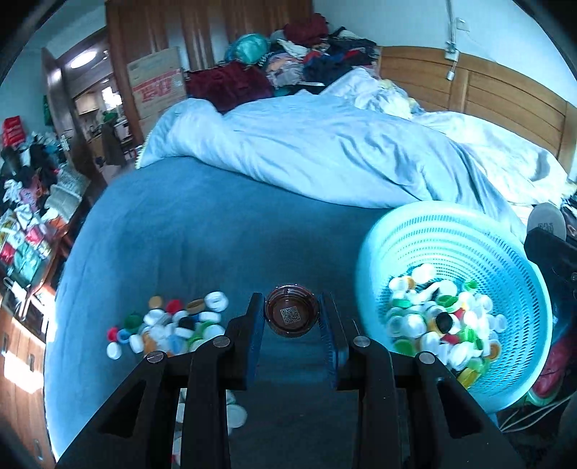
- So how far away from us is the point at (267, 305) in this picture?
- About 5 in
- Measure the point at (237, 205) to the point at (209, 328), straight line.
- About 14 in
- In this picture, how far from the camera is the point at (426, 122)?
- About 27 in
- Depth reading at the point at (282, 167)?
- About 23 in
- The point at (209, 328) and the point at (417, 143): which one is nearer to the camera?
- The point at (209, 328)
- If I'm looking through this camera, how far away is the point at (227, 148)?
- About 26 in
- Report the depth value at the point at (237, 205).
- About 23 in
